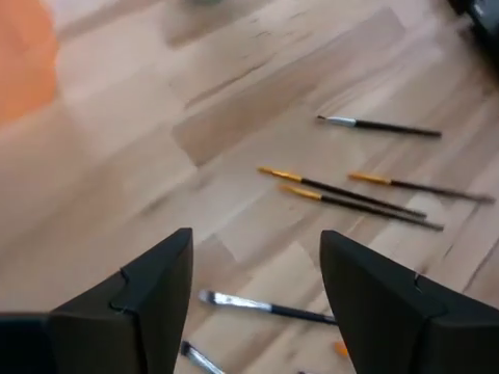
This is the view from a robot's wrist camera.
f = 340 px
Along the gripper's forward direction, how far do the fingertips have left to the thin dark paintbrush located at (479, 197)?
0.23 meters.
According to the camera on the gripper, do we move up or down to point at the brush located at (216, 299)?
Down.
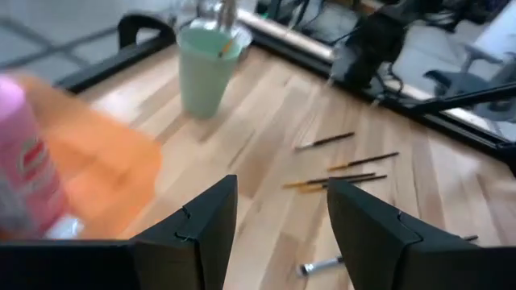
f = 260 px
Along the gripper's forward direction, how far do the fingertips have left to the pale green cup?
0.24 meters.
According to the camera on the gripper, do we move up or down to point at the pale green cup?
Up.
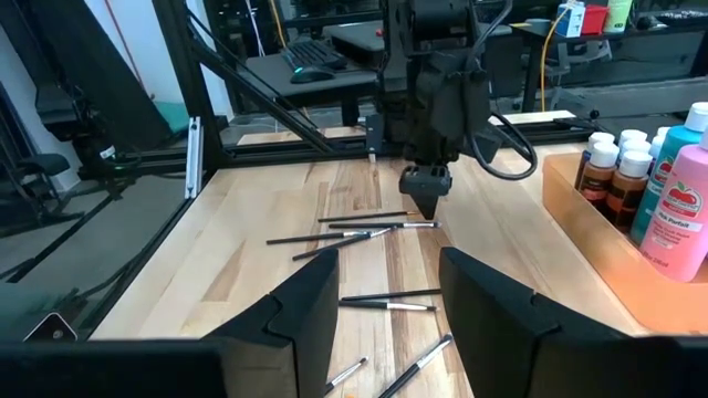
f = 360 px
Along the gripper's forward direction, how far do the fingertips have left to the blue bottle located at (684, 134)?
0.26 meters.
